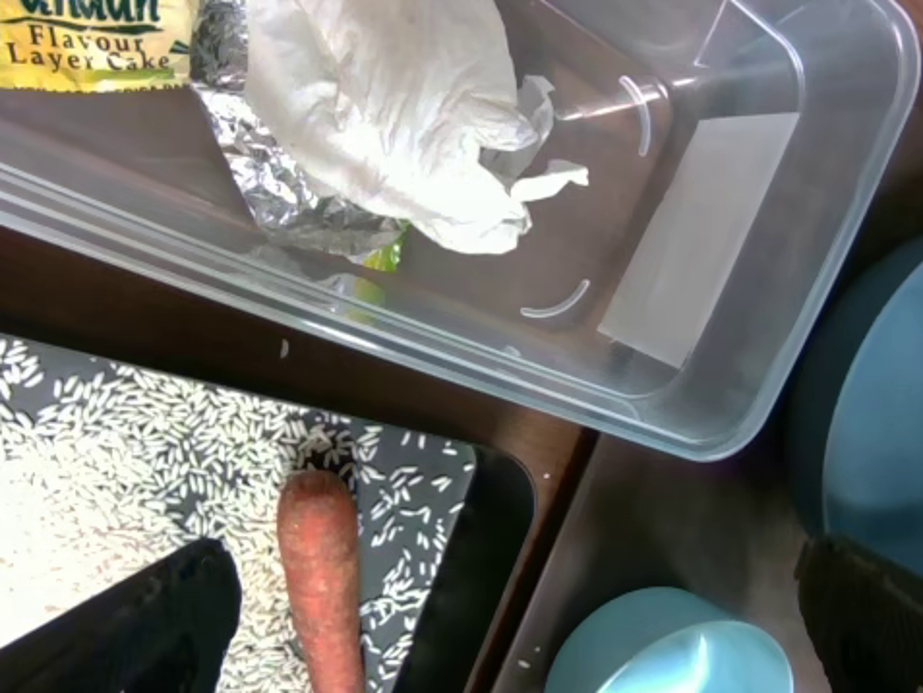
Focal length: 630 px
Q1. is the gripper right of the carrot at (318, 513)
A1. Yes

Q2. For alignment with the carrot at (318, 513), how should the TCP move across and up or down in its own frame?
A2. Left: 65 mm; down: 71 mm

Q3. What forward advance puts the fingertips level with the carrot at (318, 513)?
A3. 94 mm

